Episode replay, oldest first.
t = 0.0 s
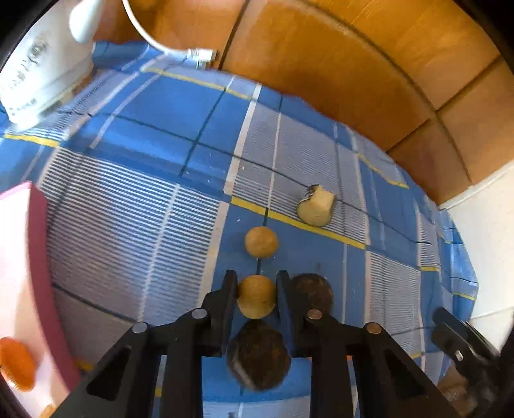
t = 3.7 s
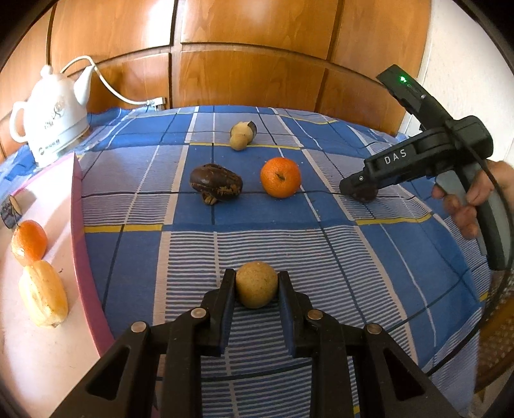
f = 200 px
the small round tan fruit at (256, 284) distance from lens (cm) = 10
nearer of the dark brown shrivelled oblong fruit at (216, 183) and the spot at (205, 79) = dark brown shrivelled oblong fruit at (216, 183)
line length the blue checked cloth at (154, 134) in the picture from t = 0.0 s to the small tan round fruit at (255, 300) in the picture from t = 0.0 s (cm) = 16
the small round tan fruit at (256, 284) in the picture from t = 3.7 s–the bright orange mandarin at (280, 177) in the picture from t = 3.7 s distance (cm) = 10
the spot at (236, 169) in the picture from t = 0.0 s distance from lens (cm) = 17
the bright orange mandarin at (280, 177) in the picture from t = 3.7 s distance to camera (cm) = 17
